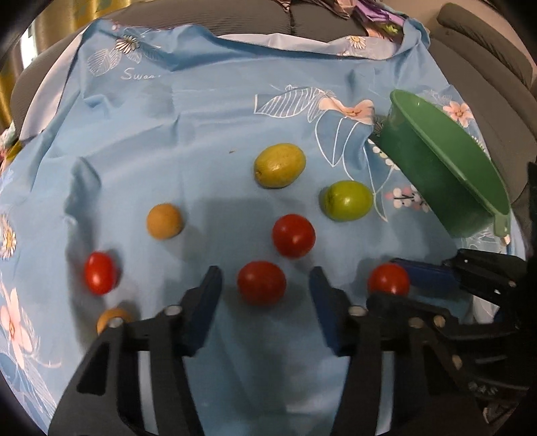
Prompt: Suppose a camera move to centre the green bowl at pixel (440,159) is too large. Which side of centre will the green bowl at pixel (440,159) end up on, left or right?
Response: left

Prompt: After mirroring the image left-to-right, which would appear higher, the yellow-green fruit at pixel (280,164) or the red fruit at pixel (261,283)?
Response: the yellow-green fruit

